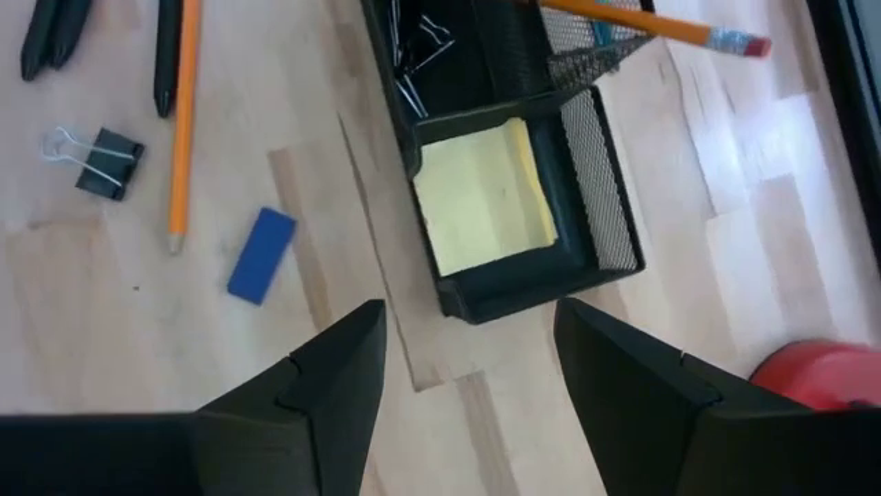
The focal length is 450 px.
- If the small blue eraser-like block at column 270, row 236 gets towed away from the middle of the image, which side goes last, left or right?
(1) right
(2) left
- (1)
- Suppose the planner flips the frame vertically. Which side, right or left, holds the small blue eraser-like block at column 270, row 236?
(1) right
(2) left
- (2)
